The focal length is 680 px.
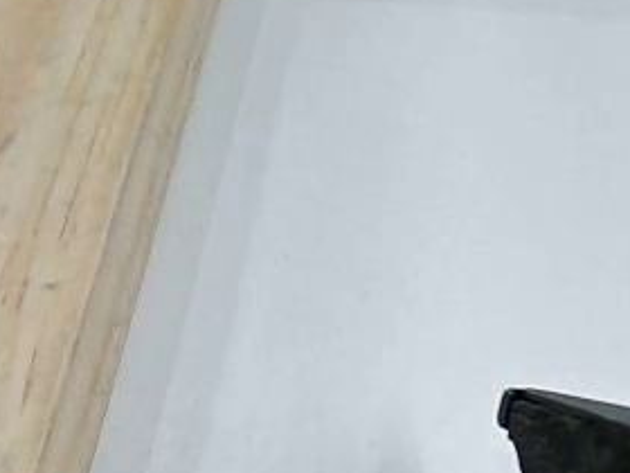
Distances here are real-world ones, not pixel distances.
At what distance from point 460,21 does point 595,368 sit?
3.10 inches

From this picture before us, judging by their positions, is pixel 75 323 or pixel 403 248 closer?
pixel 75 323

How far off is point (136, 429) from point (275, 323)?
32mm

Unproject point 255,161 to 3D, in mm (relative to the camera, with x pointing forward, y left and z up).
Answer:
(140, 12, 15)

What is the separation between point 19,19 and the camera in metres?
0.11

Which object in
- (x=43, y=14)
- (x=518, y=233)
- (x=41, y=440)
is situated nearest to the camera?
(x=41, y=440)

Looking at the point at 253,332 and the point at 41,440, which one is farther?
the point at 253,332

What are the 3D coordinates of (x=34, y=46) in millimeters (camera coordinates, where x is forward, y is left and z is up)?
(108, 44, 29)

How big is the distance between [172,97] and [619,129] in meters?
0.09

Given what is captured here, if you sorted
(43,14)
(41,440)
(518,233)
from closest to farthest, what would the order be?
(41,440) < (43,14) < (518,233)

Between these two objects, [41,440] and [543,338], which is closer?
[41,440]

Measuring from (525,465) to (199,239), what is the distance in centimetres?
6.8

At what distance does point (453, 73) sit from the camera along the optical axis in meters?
0.16

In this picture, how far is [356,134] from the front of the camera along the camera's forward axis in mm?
146

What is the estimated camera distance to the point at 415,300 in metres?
0.13

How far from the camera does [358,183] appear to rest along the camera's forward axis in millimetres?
141

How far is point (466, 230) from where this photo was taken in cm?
13.9

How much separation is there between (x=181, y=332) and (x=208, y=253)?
0.055ft

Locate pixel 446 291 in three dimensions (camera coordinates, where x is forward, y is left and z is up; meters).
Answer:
(0.132, -0.024, -0.011)

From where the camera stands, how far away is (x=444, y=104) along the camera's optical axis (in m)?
0.15

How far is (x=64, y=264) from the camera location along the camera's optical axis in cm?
9.1

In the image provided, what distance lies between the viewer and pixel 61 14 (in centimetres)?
11.2

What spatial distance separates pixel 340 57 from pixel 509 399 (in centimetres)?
8.5
